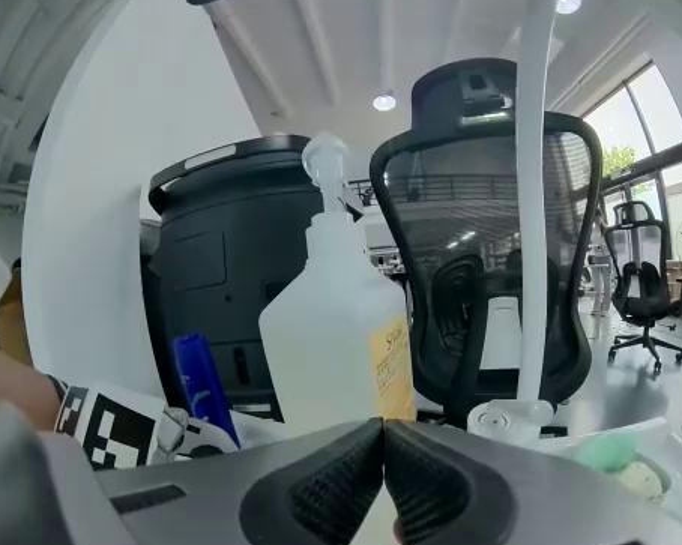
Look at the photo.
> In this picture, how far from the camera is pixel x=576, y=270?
roughly 34.4 cm
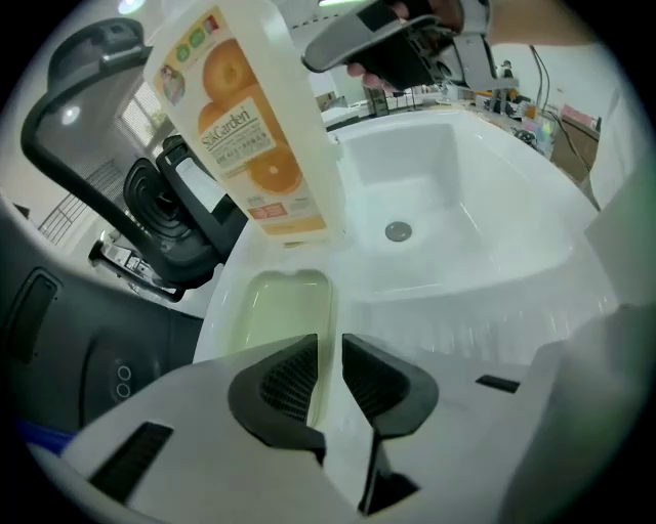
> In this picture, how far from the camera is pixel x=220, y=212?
roughly 39.0 cm
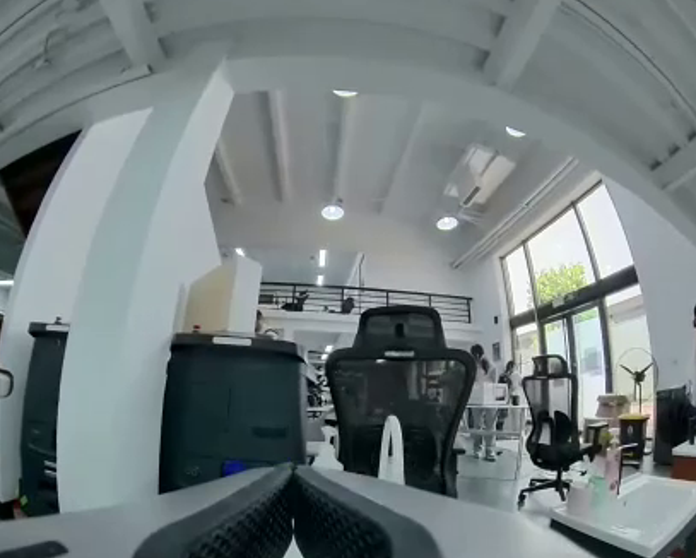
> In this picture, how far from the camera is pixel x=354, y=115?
roughly 508.0 cm
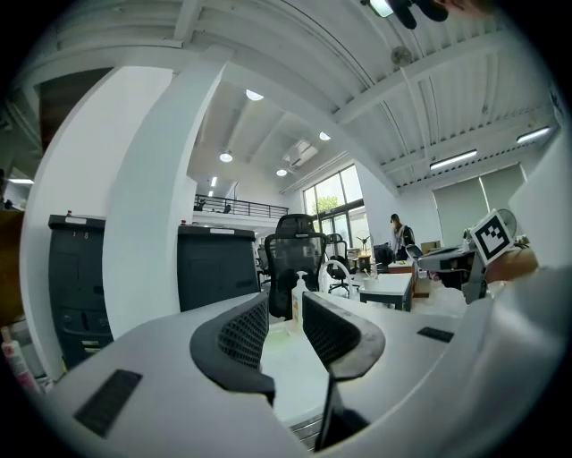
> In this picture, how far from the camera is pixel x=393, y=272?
roughly 198.8 cm
